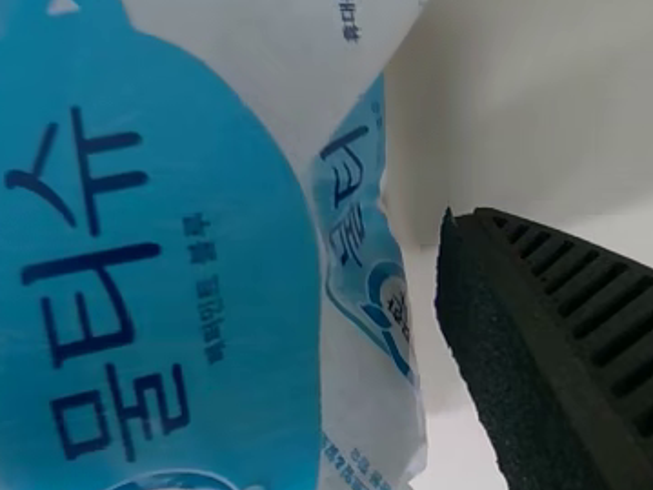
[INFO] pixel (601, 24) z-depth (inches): 5.2
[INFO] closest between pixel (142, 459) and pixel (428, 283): pixel (142, 459)
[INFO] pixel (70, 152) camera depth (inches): 2.7
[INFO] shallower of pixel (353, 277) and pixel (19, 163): pixel (19, 163)
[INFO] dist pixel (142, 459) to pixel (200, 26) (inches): 1.9
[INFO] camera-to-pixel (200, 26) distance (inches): 2.7
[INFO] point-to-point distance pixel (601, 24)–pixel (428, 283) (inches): 2.3
